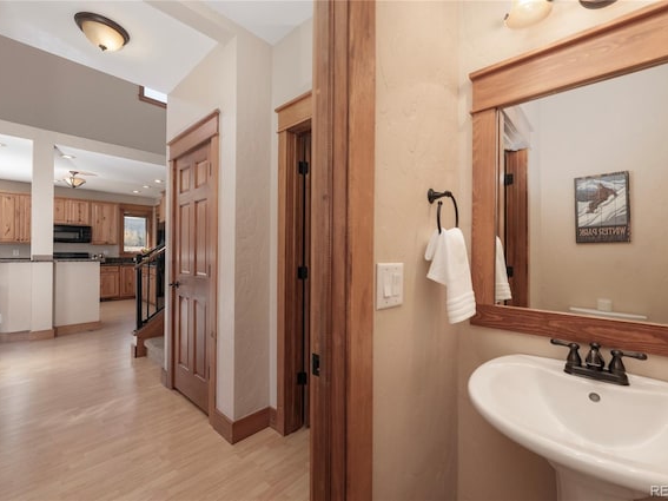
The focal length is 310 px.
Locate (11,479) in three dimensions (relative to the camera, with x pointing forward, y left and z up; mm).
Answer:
(1782, 1740, -1237)

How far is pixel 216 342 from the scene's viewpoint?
7.33 feet

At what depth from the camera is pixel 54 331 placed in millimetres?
4442

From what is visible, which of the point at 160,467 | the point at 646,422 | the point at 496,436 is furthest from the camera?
the point at 160,467

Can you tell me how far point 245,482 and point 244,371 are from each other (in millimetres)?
615

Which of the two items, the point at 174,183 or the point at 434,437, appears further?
the point at 174,183

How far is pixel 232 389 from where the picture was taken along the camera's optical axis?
6.79 feet

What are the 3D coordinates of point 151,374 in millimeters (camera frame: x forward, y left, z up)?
(3158, 1782, -1214)

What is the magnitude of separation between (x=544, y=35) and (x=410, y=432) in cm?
146

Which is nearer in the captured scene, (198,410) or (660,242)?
(660,242)

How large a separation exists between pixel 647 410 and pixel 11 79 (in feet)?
21.7

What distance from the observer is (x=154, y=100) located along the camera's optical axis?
5.57 m

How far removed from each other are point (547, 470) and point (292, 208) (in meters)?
1.86

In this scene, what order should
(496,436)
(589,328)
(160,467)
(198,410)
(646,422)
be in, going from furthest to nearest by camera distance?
(198,410) → (160,467) → (496,436) → (589,328) → (646,422)

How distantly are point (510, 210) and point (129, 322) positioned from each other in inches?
238

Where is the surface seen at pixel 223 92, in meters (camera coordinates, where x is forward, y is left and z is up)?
(2.17, 0.75, 1.08)

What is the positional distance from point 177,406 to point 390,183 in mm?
2561

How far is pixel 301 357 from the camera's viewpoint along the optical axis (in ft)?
7.34

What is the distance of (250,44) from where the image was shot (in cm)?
212

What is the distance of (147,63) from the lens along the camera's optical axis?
8.31 ft

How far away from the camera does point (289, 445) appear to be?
204 centimetres

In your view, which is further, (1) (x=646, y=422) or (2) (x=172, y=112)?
(2) (x=172, y=112)

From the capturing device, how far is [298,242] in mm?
2198
